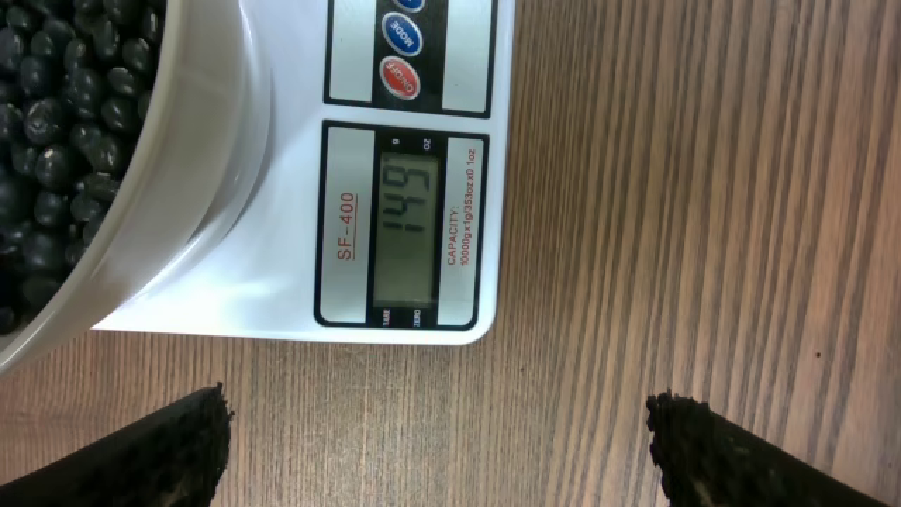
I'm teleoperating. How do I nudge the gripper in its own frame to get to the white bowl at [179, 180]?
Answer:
It's 4.9 cm to the left, 4.8 cm up and 0.9 cm forward.
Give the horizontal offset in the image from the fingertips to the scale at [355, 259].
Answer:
Looks like 3.2 cm to the left.
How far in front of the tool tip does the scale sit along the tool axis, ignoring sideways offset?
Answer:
6.6 cm or so.
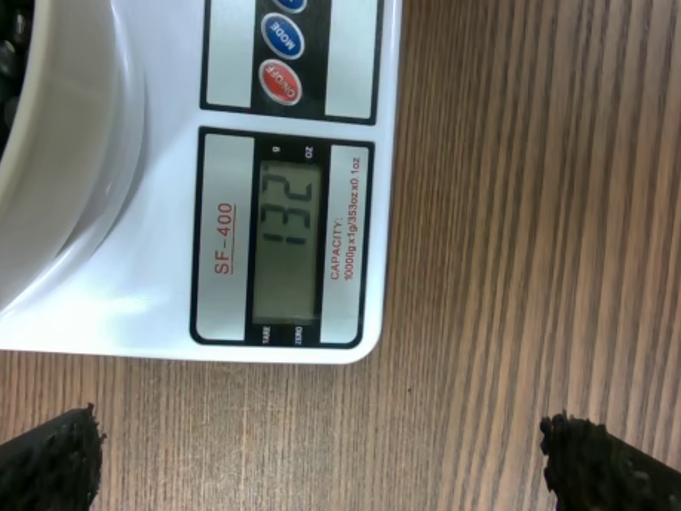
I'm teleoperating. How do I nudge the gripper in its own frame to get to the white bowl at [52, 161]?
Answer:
It's 4.6 cm to the left, 5.3 cm up and 0.9 cm forward.
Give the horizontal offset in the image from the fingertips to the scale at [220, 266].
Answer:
Looks like 3.6 cm to the left.
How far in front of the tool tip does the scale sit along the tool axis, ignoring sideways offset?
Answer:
6.6 cm or so.
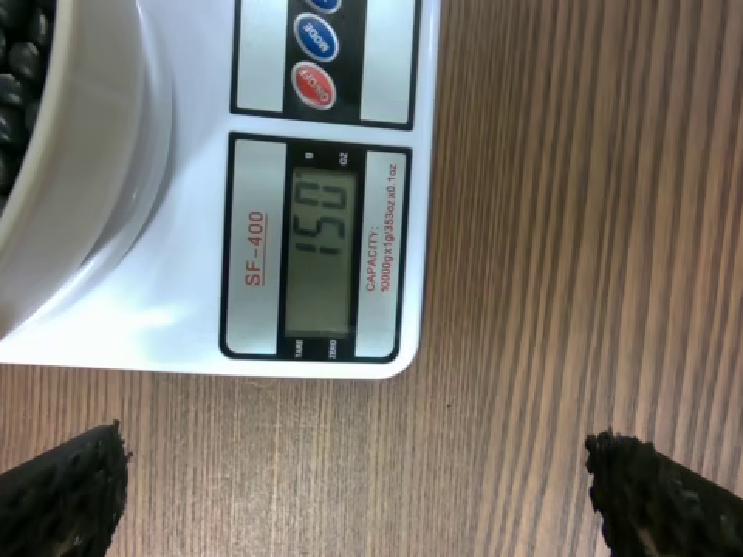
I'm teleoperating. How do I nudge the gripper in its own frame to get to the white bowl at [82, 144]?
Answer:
It's 4.5 cm to the left, 5.7 cm up and 1.0 cm forward.
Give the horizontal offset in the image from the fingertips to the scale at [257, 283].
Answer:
Looks like 3.4 cm to the left.
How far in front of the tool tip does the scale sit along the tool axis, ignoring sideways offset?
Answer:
6.6 cm or so.
